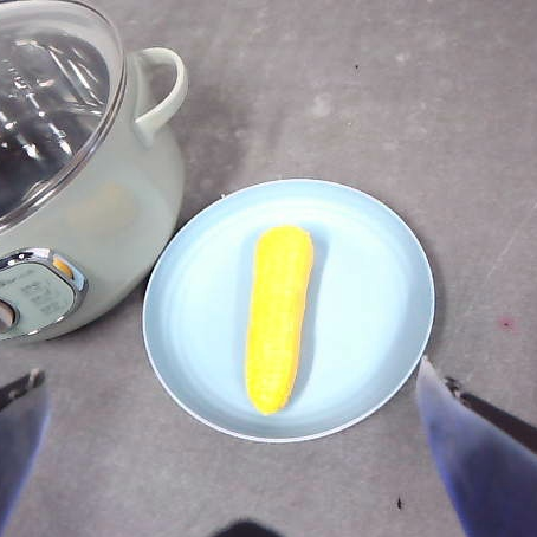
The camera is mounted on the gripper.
In the gripper's own coordinates, how far up or down is the lid located at (37, 64) from its approach axis?
Answer: up 8.0 centimetres
Side offset from my fingertips to the corn located at (284, 247)?
Answer: right 3.3 centimetres
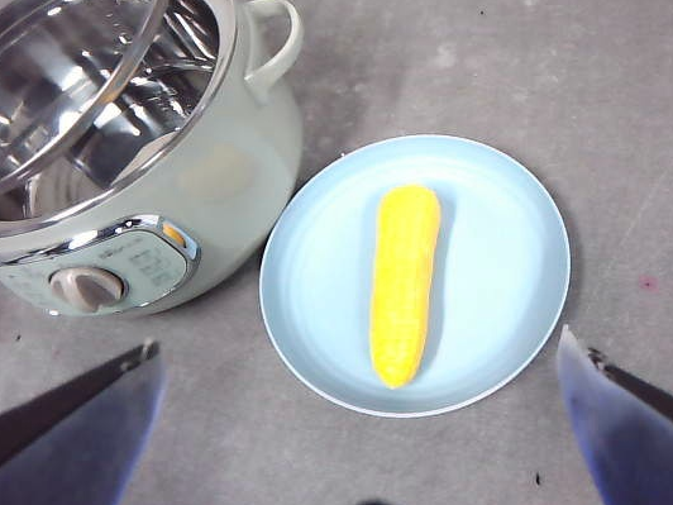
In the gripper's own coordinates, how far up or down is the lid located at (56, 23) from its approach axis?
Answer: up 7.3 centimetres
Side offset from my fingertips to the corn located at (410, 206)?
Answer: right 3.0 centimetres
